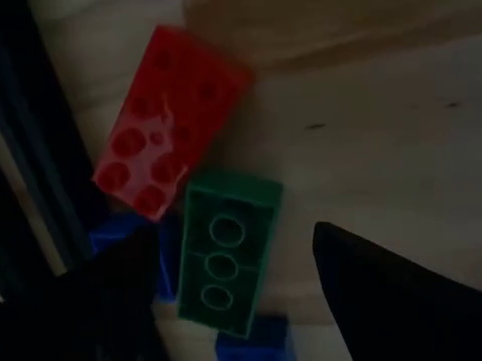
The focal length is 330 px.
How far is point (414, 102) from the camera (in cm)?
10.2
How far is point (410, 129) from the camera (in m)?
0.105
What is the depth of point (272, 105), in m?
0.115
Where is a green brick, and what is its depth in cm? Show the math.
Position in the image: (232, 199)
Edges: (184, 242), (266, 261)
Apparent size = √((266 - 184)² + (261 - 242)²) = 84 px
Physical size ≈ 3.1 cm
Distance from the camera = focal length × physical size / apparent size = 330 × 3.1 / 84 = 12.2 cm
